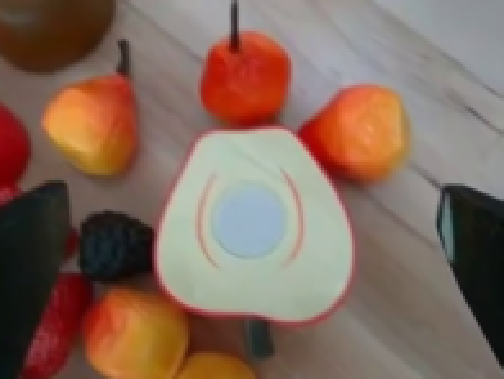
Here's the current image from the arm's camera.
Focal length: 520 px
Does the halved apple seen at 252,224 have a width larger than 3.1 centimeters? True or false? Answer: True
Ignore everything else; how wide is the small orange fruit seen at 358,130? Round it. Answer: The small orange fruit seen at 358,130 is roughly 3 centimeters across.
